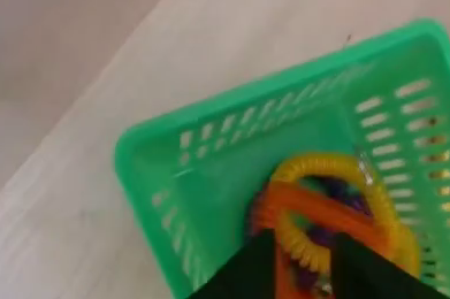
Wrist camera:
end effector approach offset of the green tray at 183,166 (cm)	6
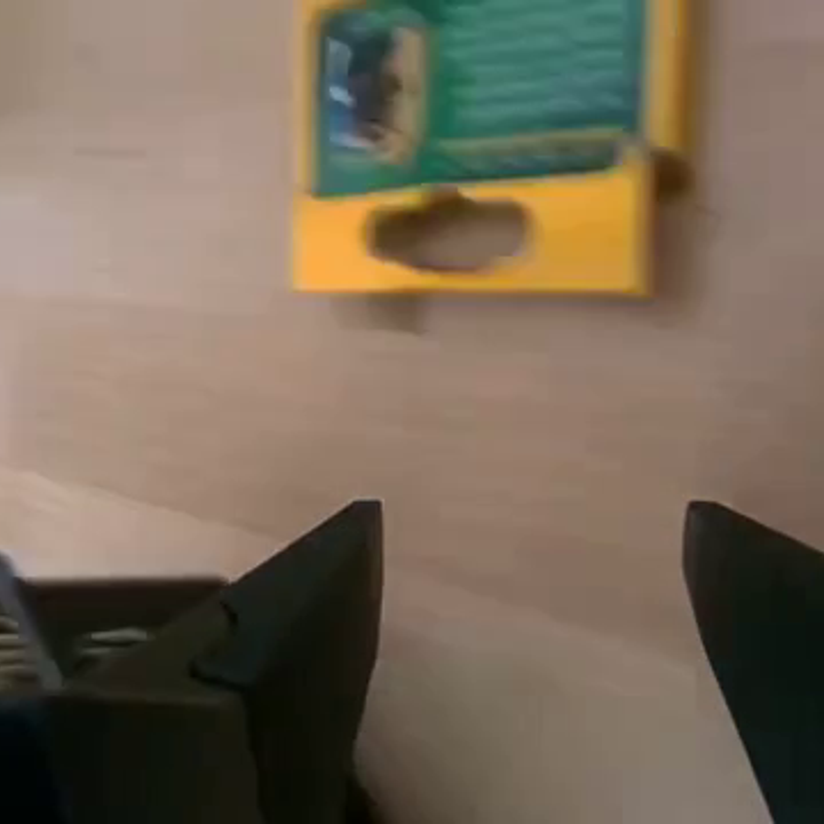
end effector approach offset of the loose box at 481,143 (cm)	3
